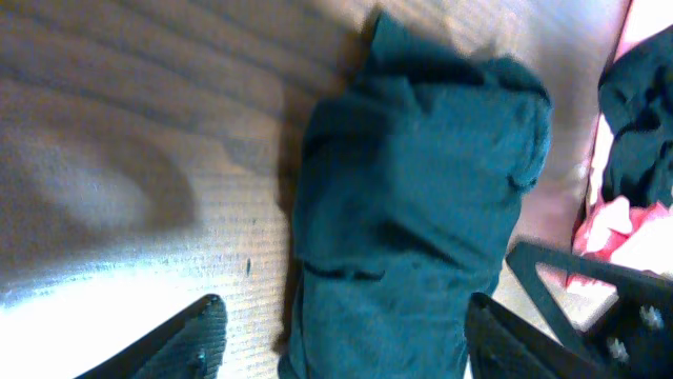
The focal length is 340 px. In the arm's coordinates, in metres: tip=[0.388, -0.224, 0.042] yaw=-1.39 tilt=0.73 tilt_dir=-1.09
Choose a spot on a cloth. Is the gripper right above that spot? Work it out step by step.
Cloth: at (426, 147)
Going straight down, the gripper lands at: (250, 250)
Error right in the image ~ 0.064 m
Error up in the image ~ 0.038 m
Image right, in the arm's axes = (cos(yaw), sin(yaw)) = (cos(-1.39), sin(-1.39)) = (0.180, -0.984)
Image up, in the arm's axes = (-sin(yaw), cos(yaw)) = (0.984, 0.180)
Move = error right * image right + error up * image up = 0.064 * (0.180, -0.984) + 0.038 * (0.984, 0.180) = (0.049, -0.056) m
Goal = tip + move = (0.388, -0.224) + (0.049, -0.056) = (0.437, -0.280) m
Distance to move = sqrt(0.049**2 + (-0.056)**2) = 0.074 m
Lined up (within 0.02 m)? 0.074 >= 0.02, so no
